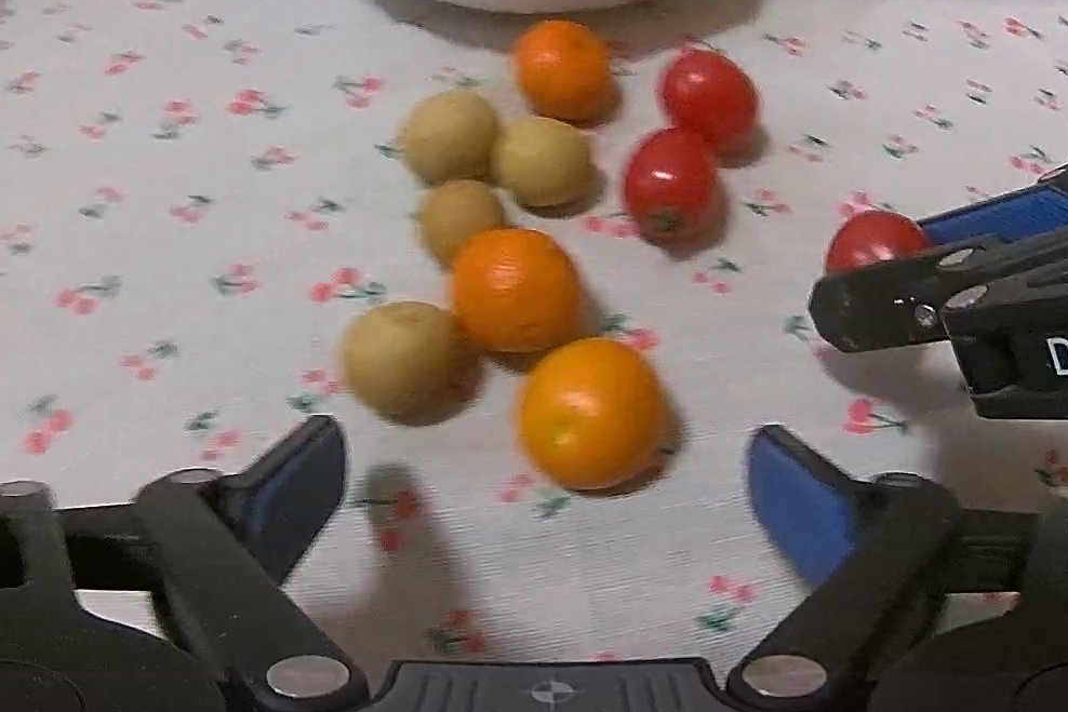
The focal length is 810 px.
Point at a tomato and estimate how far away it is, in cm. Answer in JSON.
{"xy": [706, 94], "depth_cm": 23.5}
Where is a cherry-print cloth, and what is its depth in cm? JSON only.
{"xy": [123, 216], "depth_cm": 23.1}
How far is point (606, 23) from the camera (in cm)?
29.7
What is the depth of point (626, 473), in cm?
17.2
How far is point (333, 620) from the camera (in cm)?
16.1
